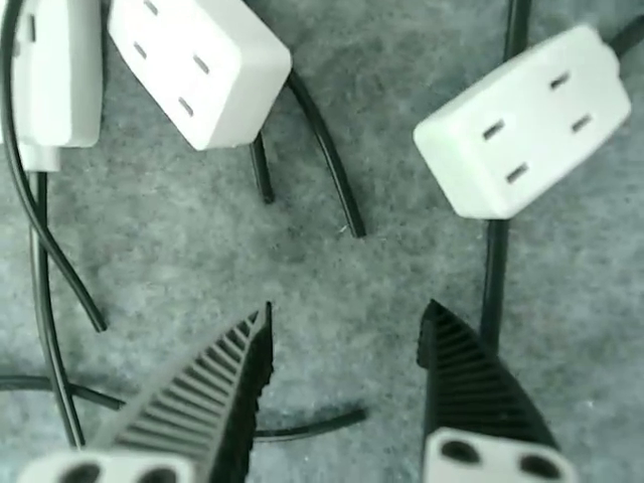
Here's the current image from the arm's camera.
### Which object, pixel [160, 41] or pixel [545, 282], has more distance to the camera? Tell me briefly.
From the camera's viewpoint, the farther of pixel [160, 41] and pixel [545, 282] is pixel [545, 282].

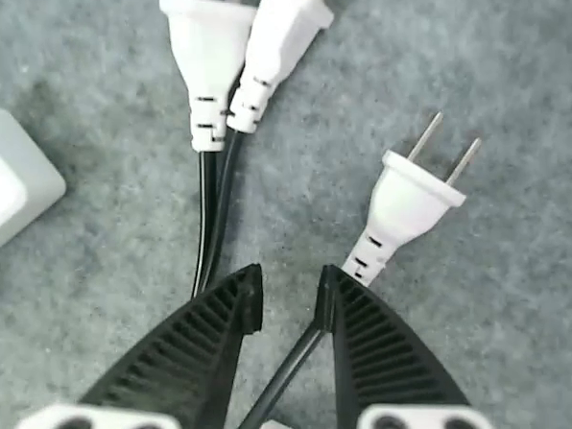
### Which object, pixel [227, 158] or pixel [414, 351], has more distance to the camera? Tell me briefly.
From the camera's viewpoint, the farther of pixel [227, 158] and pixel [414, 351] is pixel [227, 158].

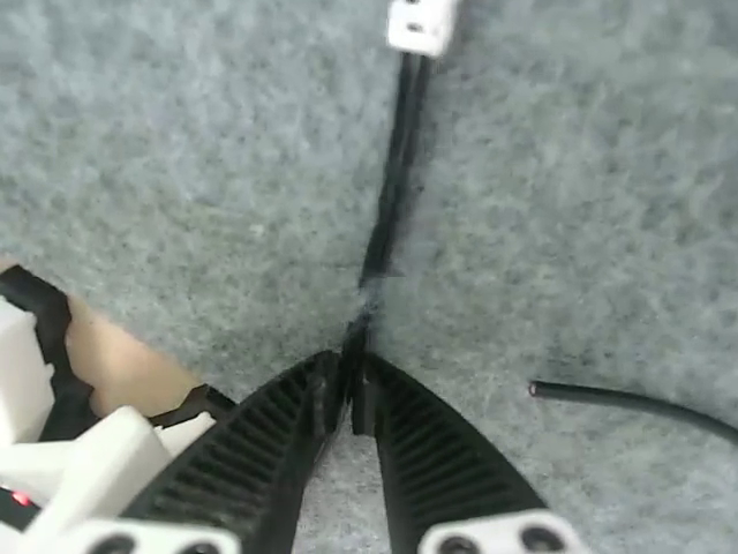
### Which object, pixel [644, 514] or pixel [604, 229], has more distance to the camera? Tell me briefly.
From the camera's viewpoint, the farther of pixel [644, 514] and pixel [604, 229] is pixel [644, 514].

